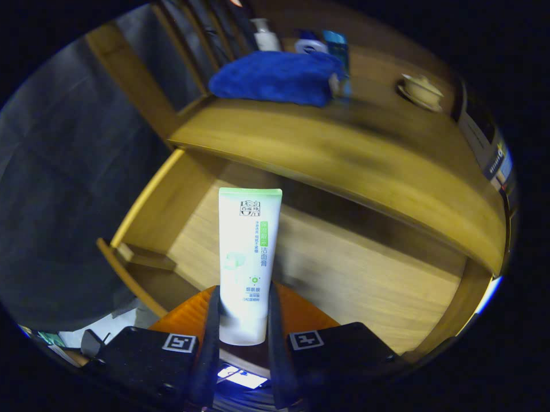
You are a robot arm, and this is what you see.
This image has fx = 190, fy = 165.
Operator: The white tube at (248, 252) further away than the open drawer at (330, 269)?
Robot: no
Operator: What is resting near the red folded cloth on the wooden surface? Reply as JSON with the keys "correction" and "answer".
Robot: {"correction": "The folded cloth is blue, not red.", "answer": "A few bottles are near it."}
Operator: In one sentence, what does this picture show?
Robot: A gripper is holding a white and green tube over an open wooden drawer, with a blue cloth and toiletry-like bottles on the surface above.
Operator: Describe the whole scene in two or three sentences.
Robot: A gripper with square black-and-white markers on its fingers holds an upright white tube with green details in front of an open, light wooden drawer. On the wooden surface above the drawer are a folded blue cloth, some bottles and a small light-coloured dish or pot. A dark grey fabric-like surface fills the left side of the view.
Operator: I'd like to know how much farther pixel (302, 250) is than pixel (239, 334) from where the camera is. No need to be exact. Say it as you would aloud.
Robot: fourteen centimetres
